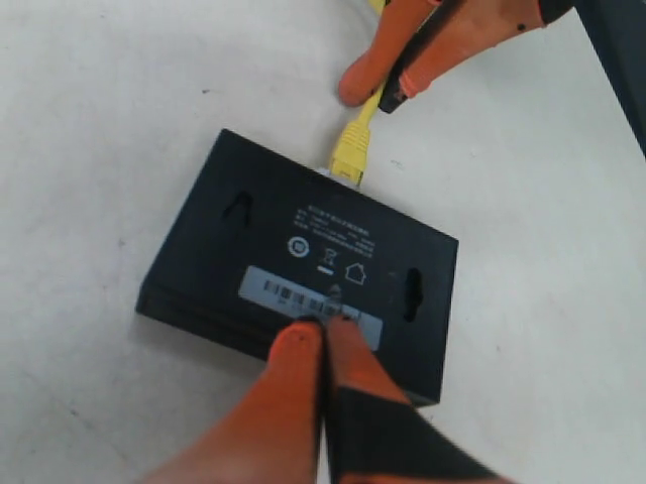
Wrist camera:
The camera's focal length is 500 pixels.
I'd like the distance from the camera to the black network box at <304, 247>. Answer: It's 13 centimetres away.
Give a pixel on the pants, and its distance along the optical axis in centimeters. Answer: This photo doesn't show any pants.
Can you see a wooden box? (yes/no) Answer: No
